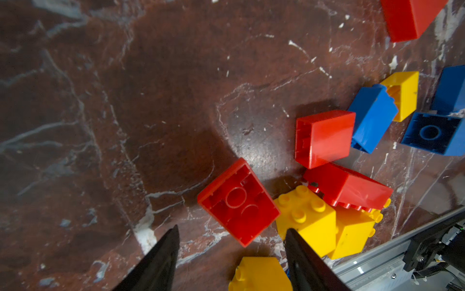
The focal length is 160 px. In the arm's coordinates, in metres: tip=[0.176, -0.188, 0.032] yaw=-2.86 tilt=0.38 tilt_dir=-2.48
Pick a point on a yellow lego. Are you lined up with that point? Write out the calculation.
Yellow lego: at (307, 215)
Spot straight below the gripper: (228, 235)
Offset right in the picture: about 0.056 m
Offset up in the picture: about -0.002 m
Picture right, in the arm's axes = (cos(yaw), sin(yaw)) = (cos(-2.86), sin(-2.86)) = (-0.961, -0.278)
Picture up, in the arm's axes = (-sin(yaw), cos(yaw)) = (0.278, -0.961)
Move = offset right * picture right + offset up * picture up = 0.056 * (-0.961, -0.278) + (-0.002) * (0.278, -0.961) = (-0.054, -0.014) m
New position = tip + move = (0.176, -0.188) + (-0.054, -0.014) = (0.122, -0.202) m
Length of the move = sqrt((-0.054)^2 + (-0.014)^2) = 0.056 m
Lined up (within 0.02 m)? 0.056 >= 0.02, so no
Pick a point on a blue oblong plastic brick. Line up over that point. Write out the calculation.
Blue oblong plastic brick: at (373, 106)
Spot straight below the gripper: (228, 235)
Offset right in the picture: about 0.113 m
Offset up in the picture: about 0.064 m
Picture right, in the arm's axes = (cos(yaw), sin(yaw)) = (cos(-2.86), sin(-2.86)) = (-0.961, -0.278)
Picture up, in the arm's axes = (-sin(yaw), cos(yaw)) = (0.278, -0.961)
Move = offset right * picture right + offset up * picture up = 0.113 * (-0.961, -0.278) + 0.064 * (0.278, -0.961) = (-0.091, -0.093) m
New position = tip + move = (0.176, -0.188) + (-0.091, -0.093) = (0.085, -0.281) m
Length of the move = sqrt((-0.091)^2 + (-0.093)^2) = 0.130 m
Lined up before the move (within 0.02 m)? 0.130 >= 0.02, so no
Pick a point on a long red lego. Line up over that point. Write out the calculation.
Long red lego: at (236, 200)
Spot straight below the gripper: (228, 235)
Offset right in the picture: about 0.006 m
Offset up in the picture: about 0.019 m
Picture right, in the arm's axes = (cos(yaw), sin(yaw)) = (cos(-2.86), sin(-2.86)) = (-0.961, -0.278)
Picture up, in the arm's axes = (-sin(yaw), cos(yaw)) = (0.278, -0.961)
Move = offset right * picture right + offset up * picture up = 0.006 * (-0.961, -0.278) + 0.019 * (0.278, -0.961) = (0.000, -0.020) m
New position = tip + move = (0.176, -0.188) + (0.000, -0.020) = (0.176, -0.208) m
Length of the move = sqrt(0.000^2 + (-0.020)^2) = 0.02000 m
Lined up before the move (within 0.02 m)? 0.02000 >= 0.02, so no
